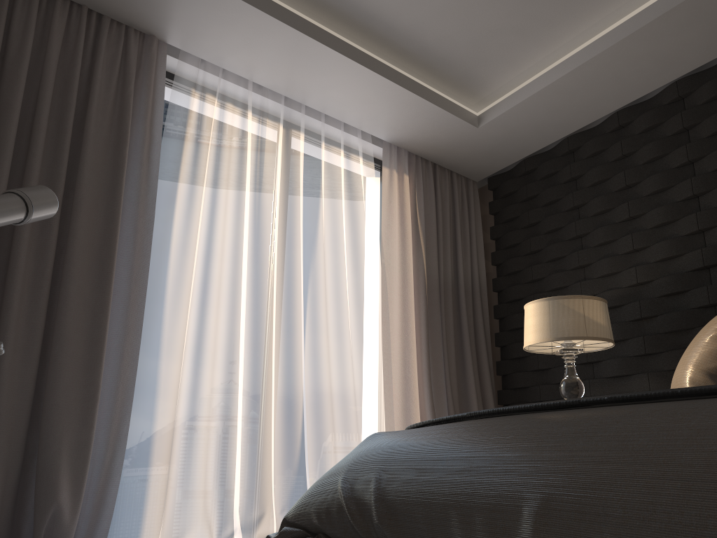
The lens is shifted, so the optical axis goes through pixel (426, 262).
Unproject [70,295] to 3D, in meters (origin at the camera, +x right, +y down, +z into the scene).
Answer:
(-1.42, 0.13, 2.45)

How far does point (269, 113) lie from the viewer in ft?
11.6

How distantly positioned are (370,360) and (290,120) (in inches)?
59.1

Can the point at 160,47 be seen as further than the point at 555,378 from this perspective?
No

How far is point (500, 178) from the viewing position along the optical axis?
462 centimetres

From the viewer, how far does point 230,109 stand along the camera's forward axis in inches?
131

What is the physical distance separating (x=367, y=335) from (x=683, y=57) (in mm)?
2349

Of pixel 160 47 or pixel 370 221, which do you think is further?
pixel 370 221

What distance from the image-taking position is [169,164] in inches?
119

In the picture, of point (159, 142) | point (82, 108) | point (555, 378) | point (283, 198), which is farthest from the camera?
point (555, 378)

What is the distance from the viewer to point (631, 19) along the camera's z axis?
3.11 metres

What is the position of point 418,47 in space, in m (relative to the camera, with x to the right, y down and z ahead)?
(-0.04, -1.21, 3.47)

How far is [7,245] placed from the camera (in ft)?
7.99

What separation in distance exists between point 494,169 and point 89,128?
2.74 m

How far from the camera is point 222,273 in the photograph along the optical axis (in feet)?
10.2

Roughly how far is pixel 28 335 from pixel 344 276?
1.68 metres

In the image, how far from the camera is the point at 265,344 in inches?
124

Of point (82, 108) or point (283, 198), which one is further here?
point (283, 198)

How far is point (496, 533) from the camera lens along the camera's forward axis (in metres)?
1.05

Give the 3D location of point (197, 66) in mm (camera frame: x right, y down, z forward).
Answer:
(-1203, -1033, 3237)

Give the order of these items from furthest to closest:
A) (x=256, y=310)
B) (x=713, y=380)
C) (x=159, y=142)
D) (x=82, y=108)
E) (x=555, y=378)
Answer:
(x=555, y=378) → (x=256, y=310) → (x=159, y=142) → (x=82, y=108) → (x=713, y=380)

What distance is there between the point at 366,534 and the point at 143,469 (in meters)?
1.70

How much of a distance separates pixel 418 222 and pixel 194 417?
194 cm
